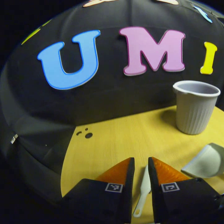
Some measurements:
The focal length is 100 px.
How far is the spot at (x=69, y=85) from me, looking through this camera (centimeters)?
~39.0cm
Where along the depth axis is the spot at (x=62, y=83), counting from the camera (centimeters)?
~38.2cm
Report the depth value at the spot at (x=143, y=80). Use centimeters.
~40.7cm
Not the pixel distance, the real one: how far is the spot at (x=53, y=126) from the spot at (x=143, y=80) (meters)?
~0.571m
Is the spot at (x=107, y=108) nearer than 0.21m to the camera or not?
nope
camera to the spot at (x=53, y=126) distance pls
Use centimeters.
~53.1cm
